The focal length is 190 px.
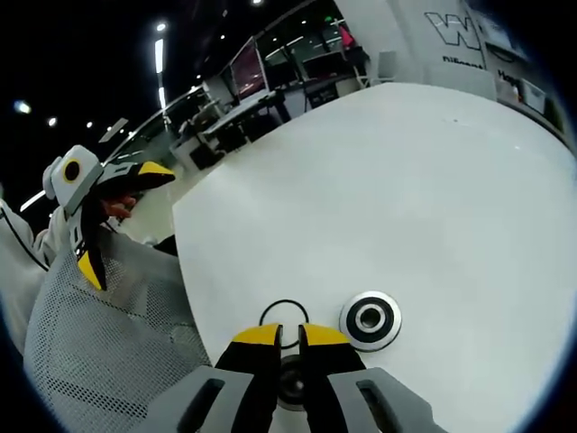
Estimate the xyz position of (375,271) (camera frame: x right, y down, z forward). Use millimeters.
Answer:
(69, 36, 143)

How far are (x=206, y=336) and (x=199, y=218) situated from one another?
22.9cm

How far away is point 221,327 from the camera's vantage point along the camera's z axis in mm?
159

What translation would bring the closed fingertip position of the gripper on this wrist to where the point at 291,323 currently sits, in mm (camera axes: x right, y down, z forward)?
(-3, 15, 15)

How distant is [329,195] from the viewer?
9.03 inches

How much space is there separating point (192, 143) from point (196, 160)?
1.097 feet

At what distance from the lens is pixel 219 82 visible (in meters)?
3.74

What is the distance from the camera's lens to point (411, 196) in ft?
0.59

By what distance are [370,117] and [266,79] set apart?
35.7cm

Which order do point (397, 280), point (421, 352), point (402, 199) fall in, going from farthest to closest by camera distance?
point (402, 199) > point (397, 280) > point (421, 352)

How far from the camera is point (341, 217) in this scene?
19.8 centimetres

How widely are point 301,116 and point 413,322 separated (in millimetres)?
646

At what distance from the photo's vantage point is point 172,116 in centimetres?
253.3

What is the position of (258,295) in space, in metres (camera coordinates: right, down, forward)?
(-0.031, 0.063, 0.171)

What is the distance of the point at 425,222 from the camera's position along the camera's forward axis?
151 millimetres

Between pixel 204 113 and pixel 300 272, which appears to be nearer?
pixel 300 272

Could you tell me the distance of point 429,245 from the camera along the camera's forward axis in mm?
135

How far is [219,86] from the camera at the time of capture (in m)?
3.80

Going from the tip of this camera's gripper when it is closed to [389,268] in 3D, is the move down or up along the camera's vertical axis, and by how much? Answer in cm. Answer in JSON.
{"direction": "up", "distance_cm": 2.9}

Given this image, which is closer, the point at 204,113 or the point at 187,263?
the point at 187,263

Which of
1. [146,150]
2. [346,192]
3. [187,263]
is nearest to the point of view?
[346,192]

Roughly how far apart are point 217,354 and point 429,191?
10.89 inches

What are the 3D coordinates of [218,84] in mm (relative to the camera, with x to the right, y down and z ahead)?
(-1938, -3866, 3759)

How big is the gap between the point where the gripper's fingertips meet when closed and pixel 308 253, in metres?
0.07

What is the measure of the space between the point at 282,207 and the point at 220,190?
18.9 cm

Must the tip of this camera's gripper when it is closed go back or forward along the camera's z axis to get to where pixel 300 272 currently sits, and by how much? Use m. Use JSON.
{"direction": "forward", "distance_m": 0.045}

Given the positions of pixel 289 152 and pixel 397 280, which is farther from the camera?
pixel 289 152
